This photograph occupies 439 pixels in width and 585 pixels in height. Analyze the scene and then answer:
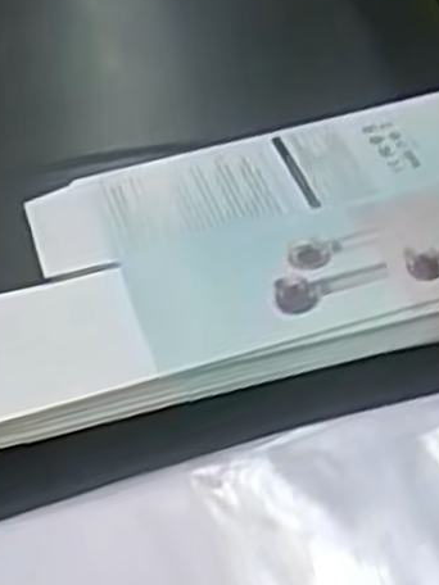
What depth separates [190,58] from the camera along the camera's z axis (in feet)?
2.353

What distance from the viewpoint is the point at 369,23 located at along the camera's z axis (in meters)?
0.724

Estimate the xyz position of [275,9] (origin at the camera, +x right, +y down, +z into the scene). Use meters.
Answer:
(0.039, -0.197, 0.696)

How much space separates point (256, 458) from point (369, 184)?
0.451 ft

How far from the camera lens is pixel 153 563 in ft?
0.934

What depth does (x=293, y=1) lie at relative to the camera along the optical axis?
70.0 cm

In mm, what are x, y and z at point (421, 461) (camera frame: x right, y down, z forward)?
(64, 53, 317)

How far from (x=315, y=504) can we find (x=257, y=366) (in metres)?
0.066

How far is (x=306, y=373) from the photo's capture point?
0.352 metres

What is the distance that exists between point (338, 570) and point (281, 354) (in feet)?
0.296

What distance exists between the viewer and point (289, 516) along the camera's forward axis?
11.35 inches

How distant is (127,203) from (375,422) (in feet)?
0.485

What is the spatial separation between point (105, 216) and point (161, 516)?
0.489 feet

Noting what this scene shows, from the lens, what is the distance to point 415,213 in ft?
1.249

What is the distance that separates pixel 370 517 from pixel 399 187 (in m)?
0.150

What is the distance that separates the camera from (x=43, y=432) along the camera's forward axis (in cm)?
33.8

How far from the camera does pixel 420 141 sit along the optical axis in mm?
412

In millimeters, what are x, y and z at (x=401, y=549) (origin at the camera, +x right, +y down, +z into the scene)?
(52, 73, 287)
